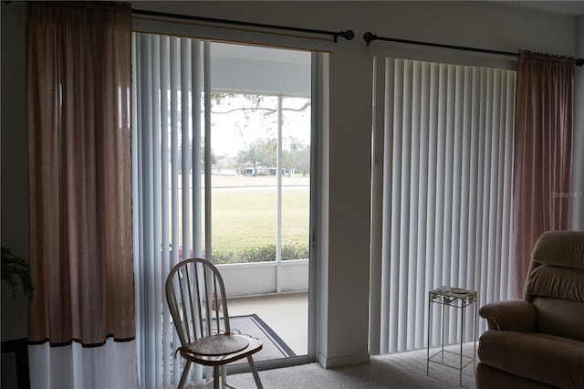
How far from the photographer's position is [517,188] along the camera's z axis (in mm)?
3721

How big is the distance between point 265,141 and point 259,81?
1.82 ft

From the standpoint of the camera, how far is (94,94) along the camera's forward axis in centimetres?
265

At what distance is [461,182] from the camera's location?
3662 millimetres

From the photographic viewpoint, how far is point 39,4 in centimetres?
253

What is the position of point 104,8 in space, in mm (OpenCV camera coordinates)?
(-1026, -1016, 2627)

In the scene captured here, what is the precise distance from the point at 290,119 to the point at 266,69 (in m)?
0.42

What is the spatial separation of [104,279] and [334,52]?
2.03 metres

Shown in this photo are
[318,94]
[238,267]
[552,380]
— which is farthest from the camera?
[238,267]

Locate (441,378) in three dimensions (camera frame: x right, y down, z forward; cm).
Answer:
(100, 123, 322)

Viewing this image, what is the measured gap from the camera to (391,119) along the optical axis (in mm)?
3416

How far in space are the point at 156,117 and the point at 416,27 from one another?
6.34 ft

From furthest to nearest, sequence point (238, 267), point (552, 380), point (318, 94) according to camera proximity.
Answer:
point (238, 267) > point (318, 94) > point (552, 380)

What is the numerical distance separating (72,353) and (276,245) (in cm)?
191

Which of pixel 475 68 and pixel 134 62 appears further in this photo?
pixel 475 68

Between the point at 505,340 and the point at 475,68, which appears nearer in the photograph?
the point at 505,340

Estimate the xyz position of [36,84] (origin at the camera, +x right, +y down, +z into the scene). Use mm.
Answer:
(-1350, -580, 2533)

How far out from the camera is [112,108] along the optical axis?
2.66m

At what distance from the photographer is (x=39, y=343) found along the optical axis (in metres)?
2.58

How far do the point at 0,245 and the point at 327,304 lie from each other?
2021mm

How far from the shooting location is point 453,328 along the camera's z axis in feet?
12.3

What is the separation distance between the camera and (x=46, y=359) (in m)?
2.63

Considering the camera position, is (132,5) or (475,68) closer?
(132,5)
